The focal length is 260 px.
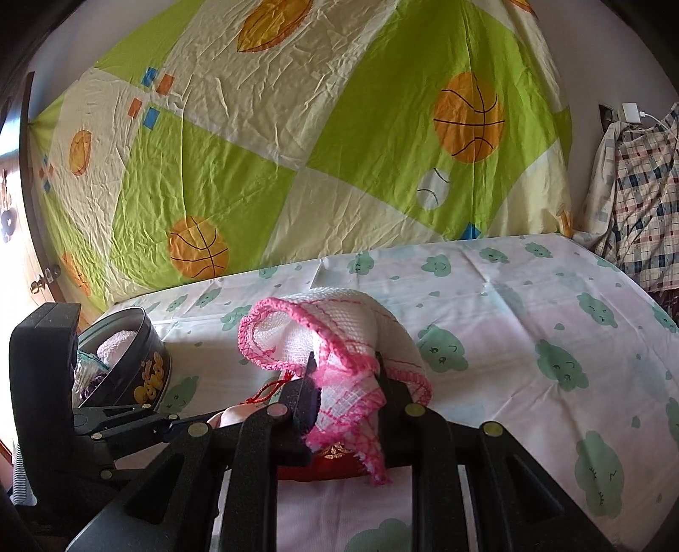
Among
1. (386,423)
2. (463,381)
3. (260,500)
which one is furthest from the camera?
(463,381)

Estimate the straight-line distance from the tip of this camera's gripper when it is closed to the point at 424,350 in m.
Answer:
0.12

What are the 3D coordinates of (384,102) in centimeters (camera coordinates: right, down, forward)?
(6.5, -29.6, 32.3)

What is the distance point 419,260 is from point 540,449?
0.32 metres

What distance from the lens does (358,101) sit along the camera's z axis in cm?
32.0

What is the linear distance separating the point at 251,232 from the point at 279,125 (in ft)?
0.66

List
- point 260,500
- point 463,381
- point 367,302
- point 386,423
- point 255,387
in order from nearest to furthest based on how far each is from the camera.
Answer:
point 260,500 → point 386,423 → point 367,302 → point 463,381 → point 255,387

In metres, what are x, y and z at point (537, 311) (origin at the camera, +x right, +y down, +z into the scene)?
(0.211, 0.020, 0.225)

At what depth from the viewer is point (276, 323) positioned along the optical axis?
12.8cm

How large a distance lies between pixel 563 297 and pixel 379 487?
0.28 m

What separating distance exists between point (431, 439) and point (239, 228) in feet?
1.51

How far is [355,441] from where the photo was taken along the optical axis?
66 millimetres

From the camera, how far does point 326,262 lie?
1.463ft

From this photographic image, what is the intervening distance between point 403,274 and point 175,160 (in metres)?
0.45

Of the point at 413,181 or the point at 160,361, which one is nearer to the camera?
the point at 160,361

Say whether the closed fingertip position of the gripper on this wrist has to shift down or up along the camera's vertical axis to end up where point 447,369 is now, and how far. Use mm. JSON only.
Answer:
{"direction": "down", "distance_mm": 28}

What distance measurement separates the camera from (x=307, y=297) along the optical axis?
0.11 m

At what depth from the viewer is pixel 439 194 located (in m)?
0.40

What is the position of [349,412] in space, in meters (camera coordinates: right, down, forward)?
(0.002, 0.035, 0.070)

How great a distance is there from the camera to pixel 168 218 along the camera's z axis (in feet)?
1.37

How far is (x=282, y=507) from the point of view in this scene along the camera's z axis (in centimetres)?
12.0

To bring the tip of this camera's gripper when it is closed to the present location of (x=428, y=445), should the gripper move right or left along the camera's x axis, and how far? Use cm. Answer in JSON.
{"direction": "right", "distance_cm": 2.3}

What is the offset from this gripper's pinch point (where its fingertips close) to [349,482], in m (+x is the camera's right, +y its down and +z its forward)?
(0.003, 0.082, 0.003)

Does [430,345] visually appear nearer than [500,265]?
Yes

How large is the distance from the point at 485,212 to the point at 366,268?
242 millimetres

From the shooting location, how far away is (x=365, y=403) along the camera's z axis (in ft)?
0.23

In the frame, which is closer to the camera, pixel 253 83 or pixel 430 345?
pixel 430 345
